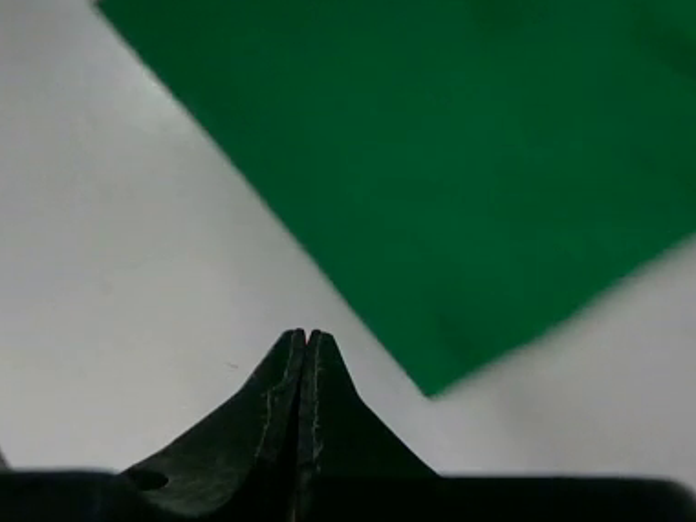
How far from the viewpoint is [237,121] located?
0.834 feet

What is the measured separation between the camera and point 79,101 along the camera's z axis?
0.869 ft

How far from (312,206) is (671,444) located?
170 mm

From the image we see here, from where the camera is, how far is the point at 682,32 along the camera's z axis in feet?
0.770

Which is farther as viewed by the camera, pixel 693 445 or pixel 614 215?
pixel 693 445

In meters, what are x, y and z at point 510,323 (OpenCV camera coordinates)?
(0.059, 0.023, 0.264)

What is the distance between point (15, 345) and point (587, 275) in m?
0.223

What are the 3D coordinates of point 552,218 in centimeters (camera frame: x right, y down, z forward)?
(7.1, -1.5, 25.1)

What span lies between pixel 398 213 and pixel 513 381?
8.3 cm

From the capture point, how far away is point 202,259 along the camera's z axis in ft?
0.906

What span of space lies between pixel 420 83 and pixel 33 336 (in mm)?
181

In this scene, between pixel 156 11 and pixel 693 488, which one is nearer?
pixel 156 11

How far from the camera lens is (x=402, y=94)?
0.815 feet

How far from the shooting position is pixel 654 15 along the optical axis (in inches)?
9.28

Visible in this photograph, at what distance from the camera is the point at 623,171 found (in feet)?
0.794

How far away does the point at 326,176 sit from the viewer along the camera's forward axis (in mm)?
256

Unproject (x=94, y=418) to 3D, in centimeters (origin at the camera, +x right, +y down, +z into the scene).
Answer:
(-10.4, 6.5, 29.4)

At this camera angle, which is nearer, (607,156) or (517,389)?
(607,156)

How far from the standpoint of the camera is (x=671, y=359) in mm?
278

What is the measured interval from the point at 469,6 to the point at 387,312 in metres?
0.111

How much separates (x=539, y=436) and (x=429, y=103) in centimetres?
13.8
